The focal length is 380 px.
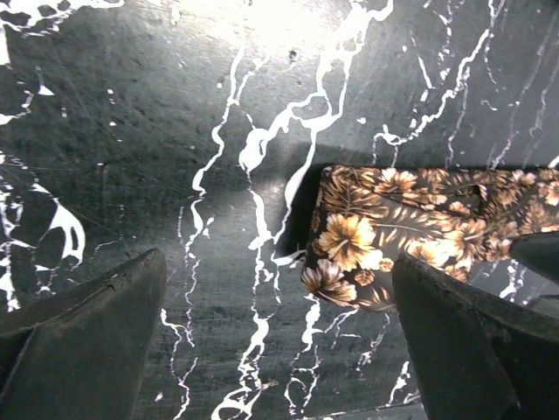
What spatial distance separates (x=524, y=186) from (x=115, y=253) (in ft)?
0.80

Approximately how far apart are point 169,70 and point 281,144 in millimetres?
59

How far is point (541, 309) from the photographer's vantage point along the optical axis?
0.15 meters

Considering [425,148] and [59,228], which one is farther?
[425,148]

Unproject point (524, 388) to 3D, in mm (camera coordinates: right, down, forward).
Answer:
(45, 33, 67)

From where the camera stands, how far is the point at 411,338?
0.410 ft

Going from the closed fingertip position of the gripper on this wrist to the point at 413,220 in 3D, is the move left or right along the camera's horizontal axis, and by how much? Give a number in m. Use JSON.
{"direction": "right", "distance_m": 0.061}

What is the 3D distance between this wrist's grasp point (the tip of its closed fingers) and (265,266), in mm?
56

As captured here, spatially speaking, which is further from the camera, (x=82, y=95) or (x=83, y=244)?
(x=83, y=244)

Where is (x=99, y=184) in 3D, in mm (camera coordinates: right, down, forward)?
(-76, -11, 159)

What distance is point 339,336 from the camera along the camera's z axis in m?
0.24

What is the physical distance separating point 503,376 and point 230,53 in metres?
0.14

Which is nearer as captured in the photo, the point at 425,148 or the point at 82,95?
the point at 82,95

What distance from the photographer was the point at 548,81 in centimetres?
22.4

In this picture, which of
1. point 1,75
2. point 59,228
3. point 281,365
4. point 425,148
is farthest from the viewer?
point 281,365

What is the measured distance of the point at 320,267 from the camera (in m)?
0.17

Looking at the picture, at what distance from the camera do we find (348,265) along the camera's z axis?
0.555ft

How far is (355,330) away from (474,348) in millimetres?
171

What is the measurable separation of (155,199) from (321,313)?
0.404 ft

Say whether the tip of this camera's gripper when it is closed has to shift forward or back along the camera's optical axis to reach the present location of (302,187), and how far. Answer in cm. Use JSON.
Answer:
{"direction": "forward", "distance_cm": 4.4}

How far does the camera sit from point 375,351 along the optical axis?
0.26m

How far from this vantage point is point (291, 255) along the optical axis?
0.21 metres

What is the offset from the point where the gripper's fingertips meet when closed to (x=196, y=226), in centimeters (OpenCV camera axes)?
(-3.9, -1.1, 3.2)

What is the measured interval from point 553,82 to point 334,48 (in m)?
0.15

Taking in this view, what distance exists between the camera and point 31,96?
0.457 feet

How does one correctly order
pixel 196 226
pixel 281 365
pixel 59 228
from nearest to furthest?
pixel 59 228 < pixel 196 226 < pixel 281 365

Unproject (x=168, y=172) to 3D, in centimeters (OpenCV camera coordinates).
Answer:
(-4.9, -1.6, 16.7)
